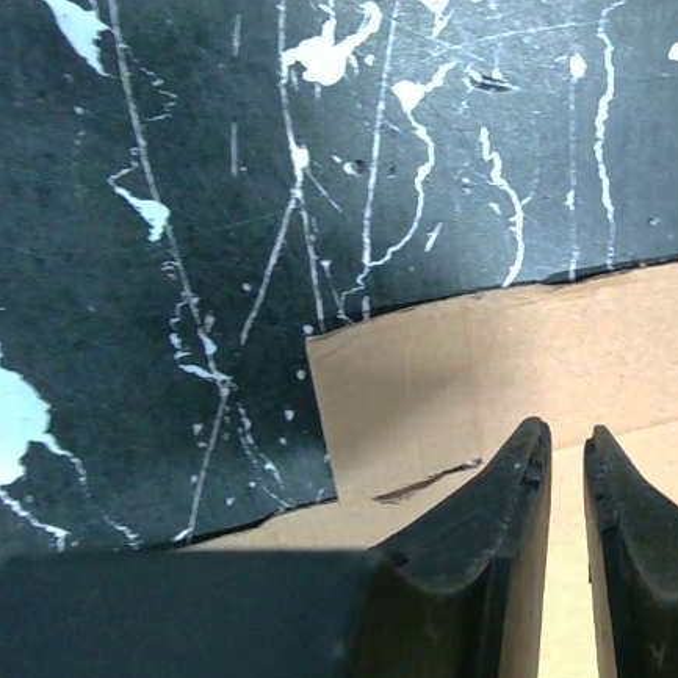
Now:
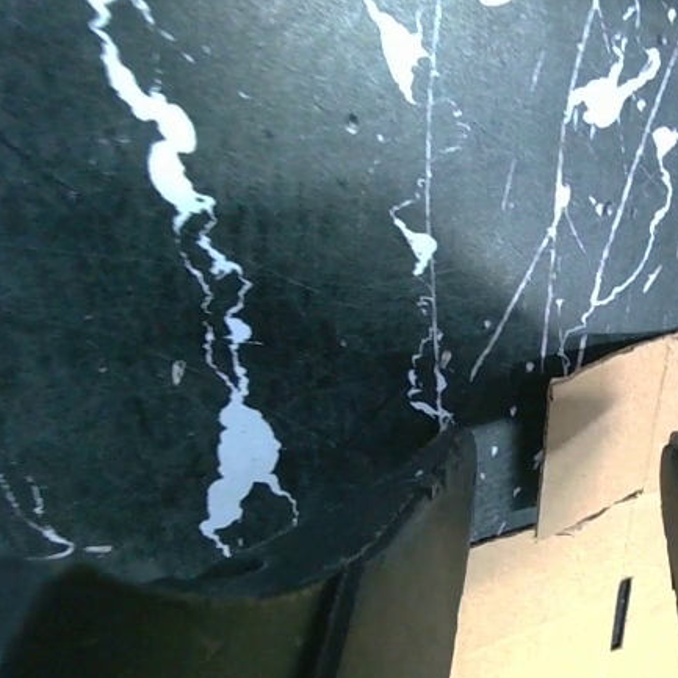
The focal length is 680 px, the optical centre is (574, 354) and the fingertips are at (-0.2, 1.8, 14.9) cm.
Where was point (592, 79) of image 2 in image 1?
[303, 38]
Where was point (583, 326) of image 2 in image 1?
[361, 287]
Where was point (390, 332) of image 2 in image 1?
[140, 297]
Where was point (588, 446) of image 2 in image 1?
[388, 411]
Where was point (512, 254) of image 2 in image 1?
[257, 217]
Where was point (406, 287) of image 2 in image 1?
[145, 253]
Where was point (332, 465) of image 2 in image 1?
[109, 426]
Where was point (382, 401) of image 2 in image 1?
[149, 364]
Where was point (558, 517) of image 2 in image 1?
[363, 482]
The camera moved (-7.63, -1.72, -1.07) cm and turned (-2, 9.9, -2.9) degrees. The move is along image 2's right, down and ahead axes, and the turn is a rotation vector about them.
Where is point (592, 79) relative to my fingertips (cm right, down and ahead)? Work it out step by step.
Same point in image 1: (303, 38)
Lens distortion: small
With the camera's turn undone = (303, 38) rotated by (2, -9.9, 2.9) degrees = (168, -40)
Parallax in x = 168 - 592 = -424 px
Pixels from centre = 168 - 574 = -406 px
Depth = (focal length · move right - pixels from centre · move ahead) / parallax = (680 · (-7.63) - (-406) · (-1.07)) / (-424) = (-5188.4 - 434.42) / (-424) = -5622.82 / (-424) = 13.3 cm
Right of the camera = (x - centre x) · depth / focal length = (592 - 574) · 13.3 / 680 = 0.4 cm
Down from the camera = (y - centre y) · depth / focal length = (79 - 354) · 13.3 / 680 = -5.4 cm
Offset = (right, down, depth) - fingertips = (0.4, -5.4, 13.3) - (-0.2, 1.8, 14.9) = (0.6, -7.2, -1.6) cm
Between the fingers? no
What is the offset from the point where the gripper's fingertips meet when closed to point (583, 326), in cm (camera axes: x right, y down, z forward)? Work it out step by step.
Same point in image 1: (361, 287)
Lens distortion: small
With the camera's turn undone = (361, 287) rotated by (2, -9.9, 2.9) degrees = (227, 242)
Parallax in x = 227 - 583 = -356 px
Pixels from centre = 227 - 574 = -347 px
Depth = (focal length · move right - pixels from centre · move ahead) / parallax = (680 · (-7.63) - (-347) · (-1.07)) / (-356) = (-5188.4 - 371.29) / (-356) = -5559.69 / (-356) = 15.6 cm
Right of the camera = (x - centre x) · depth / focal length = (583 - 574) · 15.6 / 680 = 0.2 cm
Down from the camera = (y - centre y) · depth / focal length = (326 - 354) · 15.6 / 680 = -0.6 cm
Offset = (right, down, depth) - fingertips = (0.2, -0.6, 15.6) - (-0.2, 1.8, 14.9) = (0.4, -2.4, 0.7) cm
Between the fingers? no
